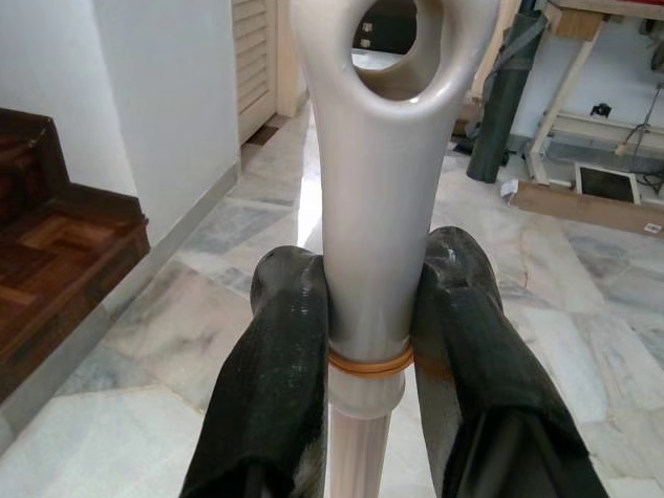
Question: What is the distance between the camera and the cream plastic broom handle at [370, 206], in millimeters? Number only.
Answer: 72

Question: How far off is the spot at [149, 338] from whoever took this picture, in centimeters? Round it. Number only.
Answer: 99

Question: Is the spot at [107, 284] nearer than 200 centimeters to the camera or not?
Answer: Yes

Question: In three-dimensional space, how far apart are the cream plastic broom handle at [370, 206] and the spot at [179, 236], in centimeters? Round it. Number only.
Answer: 123

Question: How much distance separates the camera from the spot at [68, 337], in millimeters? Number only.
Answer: 869

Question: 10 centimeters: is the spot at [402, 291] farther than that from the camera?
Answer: No

